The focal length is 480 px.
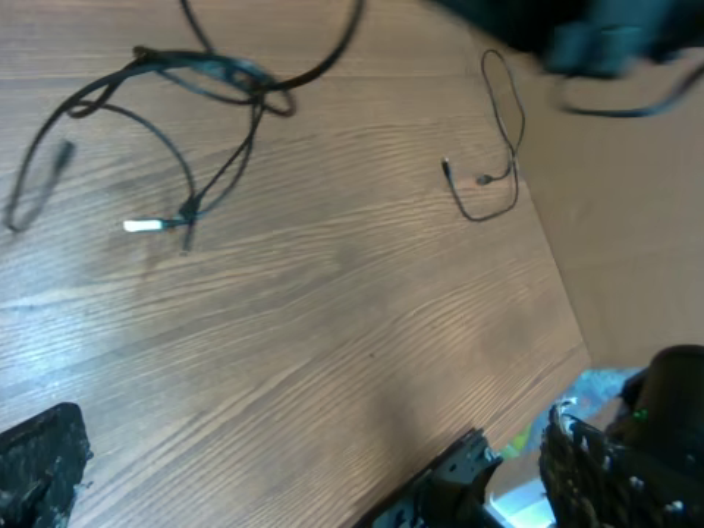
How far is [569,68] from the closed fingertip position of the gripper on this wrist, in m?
0.161

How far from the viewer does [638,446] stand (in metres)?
0.299

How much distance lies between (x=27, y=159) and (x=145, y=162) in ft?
0.374

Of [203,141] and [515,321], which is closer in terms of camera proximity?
[203,141]

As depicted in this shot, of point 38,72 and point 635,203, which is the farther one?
point 635,203

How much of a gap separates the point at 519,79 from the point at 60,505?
1.030 metres

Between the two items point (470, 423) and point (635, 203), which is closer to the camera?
point (470, 423)

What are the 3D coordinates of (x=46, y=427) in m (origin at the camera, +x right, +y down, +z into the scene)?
(-0.053, 0.028, 0.078)

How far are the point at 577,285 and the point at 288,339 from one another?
26.32 inches

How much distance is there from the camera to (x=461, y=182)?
2.827 feet

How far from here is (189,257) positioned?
0.518 metres

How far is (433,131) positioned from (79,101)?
56.6 cm

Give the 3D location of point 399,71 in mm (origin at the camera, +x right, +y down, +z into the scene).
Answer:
(81, -333, 828)

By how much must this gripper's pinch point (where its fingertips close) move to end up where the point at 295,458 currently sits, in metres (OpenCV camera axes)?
(-0.058, 0.189, 0.448)

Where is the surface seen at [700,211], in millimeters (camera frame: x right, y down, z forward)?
(565, -85, 807)

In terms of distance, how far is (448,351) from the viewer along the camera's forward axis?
74.1 cm

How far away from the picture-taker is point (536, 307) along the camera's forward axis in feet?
3.006

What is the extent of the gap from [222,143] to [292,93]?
5.86 inches

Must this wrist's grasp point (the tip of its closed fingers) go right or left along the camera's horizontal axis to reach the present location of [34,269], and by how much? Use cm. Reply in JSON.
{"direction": "left", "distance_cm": 28.8}

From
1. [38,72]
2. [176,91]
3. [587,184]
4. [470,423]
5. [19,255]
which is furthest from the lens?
[587,184]

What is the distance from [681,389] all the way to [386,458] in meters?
0.387

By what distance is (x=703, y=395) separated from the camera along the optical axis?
0.314 metres

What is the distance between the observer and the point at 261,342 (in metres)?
0.551

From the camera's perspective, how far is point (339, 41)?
0.750 meters

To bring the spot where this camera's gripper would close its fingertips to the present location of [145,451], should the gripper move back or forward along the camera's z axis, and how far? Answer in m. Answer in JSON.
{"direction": "forward", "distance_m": 0.352}

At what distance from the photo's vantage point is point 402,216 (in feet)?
2.449

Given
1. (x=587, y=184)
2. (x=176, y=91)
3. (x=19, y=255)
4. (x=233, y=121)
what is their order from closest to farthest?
(x=19, y=255) → (x=176, y=91) → (x=233, y=121) → (x=587, y=184)
